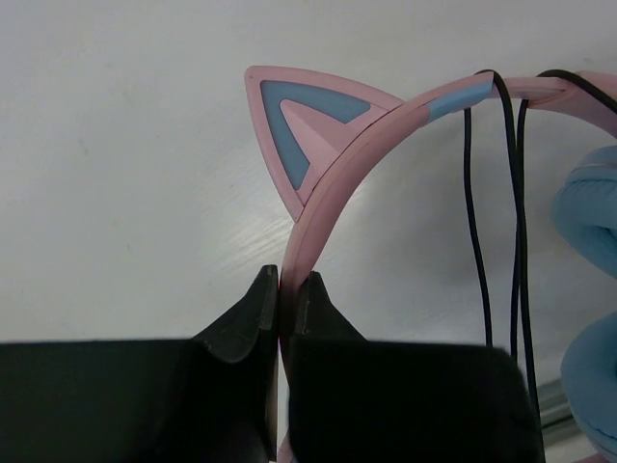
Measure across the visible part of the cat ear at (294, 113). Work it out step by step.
True size ≈ 4.1 cm
Edges: (247, 70), (340, 154)
Apparent size = sqrt((340 - 247)^2 + (154 - 70)^2) = 125 px
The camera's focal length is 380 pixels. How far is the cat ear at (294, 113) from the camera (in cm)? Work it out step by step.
Distance = focal length * true size / apparent size = 380 * 4.1 / 125 = 12.5 cm
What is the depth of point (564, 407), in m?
0.288
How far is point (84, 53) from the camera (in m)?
0.331
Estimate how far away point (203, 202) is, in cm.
32.7
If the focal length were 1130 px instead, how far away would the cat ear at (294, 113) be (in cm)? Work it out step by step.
Distance = focal length * true size / apparent size = 1130 * 4.1 / 125 = 37.1 cm
